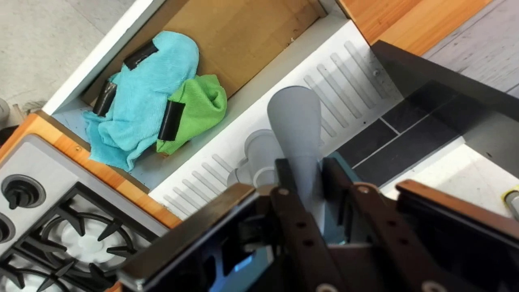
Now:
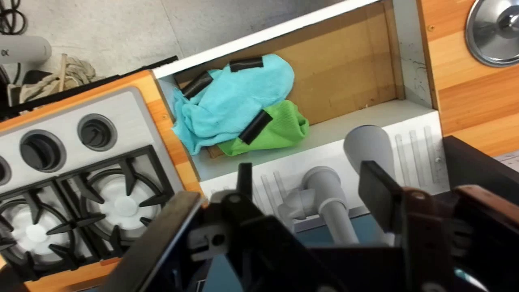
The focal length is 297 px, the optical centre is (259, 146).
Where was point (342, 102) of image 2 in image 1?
[262, 48]
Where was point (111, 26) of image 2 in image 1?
[45, 57]
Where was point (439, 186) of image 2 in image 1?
[390, 99]
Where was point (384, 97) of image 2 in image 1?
[306, 21]
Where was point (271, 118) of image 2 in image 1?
[183, 104]
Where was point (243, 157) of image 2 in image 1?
[182, 151]
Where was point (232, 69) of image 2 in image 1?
[130, 67]
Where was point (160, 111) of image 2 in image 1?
[70, 146]
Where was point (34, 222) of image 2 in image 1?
[20, 287]
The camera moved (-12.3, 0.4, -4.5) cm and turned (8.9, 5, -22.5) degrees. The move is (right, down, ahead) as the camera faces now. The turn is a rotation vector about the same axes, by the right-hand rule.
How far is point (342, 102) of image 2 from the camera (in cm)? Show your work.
Match in image 1: (262, 48)
Lens distortion: small
Corrected for the turn = (262, 48) rotated by (-8.9, -5, 22.5) degrees = (264, 99)
Parallax in x = 264 - 342 = -78 px
Pixels from centre = 264 - 259 = 5 px
Depth = (focal length * move right - pixels from centre * move ahead) / parallax = (297 * (-12.3) - 5 * (-4.5)) / (-78) = (-3653.1 - (-22.5)) / (-78) = -3630.6 / (-78) = 46.5 cm
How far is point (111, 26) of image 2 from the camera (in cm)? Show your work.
Match in image 1: (45, 57)
Lens distortion: small
Corrected for the turn = (45, 57) rotated by (-8.9, -5, 22.5) degrees = (60, 21)
Parallax in x = 60 - 111 = -51 px
Pixels from centre = 60 - 259 = -199 px
Depth = (focal length * move right - pixels from centre * move ahead) / parallax = (297 * (-12.3) - (-199) * (-4.5)) / (-51) = (-3653.1 - 895.5) / (-51) = -4548.6 / (-51) = 89.2 cm
